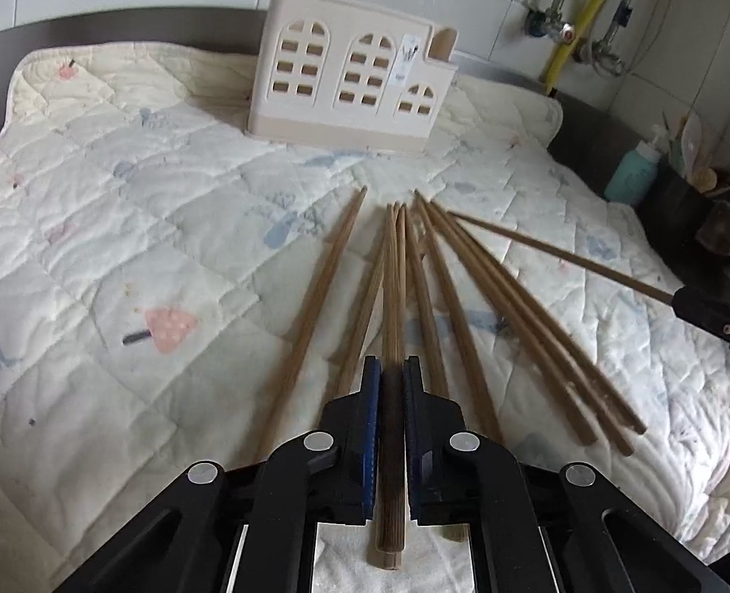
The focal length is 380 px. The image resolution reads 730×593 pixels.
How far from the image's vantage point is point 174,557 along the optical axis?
1.90 inches

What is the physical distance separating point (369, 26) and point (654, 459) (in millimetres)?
387

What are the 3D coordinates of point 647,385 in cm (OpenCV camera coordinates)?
(20.0, 6.9, 20.9)

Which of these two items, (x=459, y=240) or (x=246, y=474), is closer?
(x=246, y=474)

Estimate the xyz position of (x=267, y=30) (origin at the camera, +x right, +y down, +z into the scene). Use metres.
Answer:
(-0.088, -0.220, 0.251)

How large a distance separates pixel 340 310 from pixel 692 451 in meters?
0.262

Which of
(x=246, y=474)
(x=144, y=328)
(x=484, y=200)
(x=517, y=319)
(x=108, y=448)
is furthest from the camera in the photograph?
(x=484, y=200)

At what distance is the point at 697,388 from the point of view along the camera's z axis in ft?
0.713

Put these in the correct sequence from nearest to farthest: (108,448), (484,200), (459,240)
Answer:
1. (108,448)
2. (459,240)
3. (484,200)

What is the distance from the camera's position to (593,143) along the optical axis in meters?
0.589

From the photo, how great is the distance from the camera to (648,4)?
380 millimetres

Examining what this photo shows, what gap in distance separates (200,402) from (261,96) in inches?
10.59

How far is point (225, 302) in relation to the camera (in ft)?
0.592

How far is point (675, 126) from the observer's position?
427 mm

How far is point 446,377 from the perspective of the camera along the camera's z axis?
0.182 metres

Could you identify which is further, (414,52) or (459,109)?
(459,109)

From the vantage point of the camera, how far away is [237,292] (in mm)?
187

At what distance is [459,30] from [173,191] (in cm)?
42.2

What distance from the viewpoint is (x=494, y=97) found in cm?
45.6

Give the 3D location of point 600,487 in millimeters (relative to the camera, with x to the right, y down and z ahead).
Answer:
(48, 41, 60)

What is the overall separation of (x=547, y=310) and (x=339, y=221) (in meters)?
0.157

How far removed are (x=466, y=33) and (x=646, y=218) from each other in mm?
400

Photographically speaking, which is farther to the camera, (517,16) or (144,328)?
(517,16)
